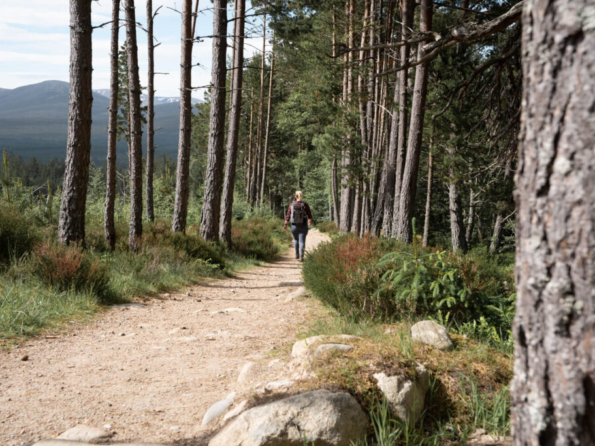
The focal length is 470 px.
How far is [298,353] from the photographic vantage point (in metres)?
4.31

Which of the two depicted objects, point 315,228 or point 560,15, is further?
point 315,228

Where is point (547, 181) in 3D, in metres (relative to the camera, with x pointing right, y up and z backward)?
(0.85, 0.14, -1.57)

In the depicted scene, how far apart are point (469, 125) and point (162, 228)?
1021 cm

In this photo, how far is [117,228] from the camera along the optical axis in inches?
502

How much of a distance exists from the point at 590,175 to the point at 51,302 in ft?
22.2

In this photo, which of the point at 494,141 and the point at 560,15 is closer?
the point at 560,15

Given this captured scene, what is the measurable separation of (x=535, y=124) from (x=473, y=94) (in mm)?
4885

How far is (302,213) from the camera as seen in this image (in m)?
13.2

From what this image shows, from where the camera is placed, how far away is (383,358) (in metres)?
3.63

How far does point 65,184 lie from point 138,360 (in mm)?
4695

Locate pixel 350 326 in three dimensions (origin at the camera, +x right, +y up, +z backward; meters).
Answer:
(0.57, -1.13, -5.05)

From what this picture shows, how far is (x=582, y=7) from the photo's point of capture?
1.48m

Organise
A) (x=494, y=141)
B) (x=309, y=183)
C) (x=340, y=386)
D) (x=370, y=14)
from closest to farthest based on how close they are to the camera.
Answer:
(x=340, y=386) → (x=494, y=141) → (x=370, y=14) → (x=309, y=183)

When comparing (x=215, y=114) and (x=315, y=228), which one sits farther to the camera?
(x=315, y=228)

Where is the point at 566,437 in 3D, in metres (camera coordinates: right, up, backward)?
(0.91, -0.73, -1.56)

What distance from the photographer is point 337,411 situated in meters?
3.04

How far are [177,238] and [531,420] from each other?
10.5m

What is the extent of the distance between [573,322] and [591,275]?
0.17 meters

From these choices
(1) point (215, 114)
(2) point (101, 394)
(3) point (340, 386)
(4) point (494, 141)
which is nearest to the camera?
(3) point (340, 386)

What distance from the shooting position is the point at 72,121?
8310mm

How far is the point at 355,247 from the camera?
6.74m

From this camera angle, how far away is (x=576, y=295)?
4.98 feet
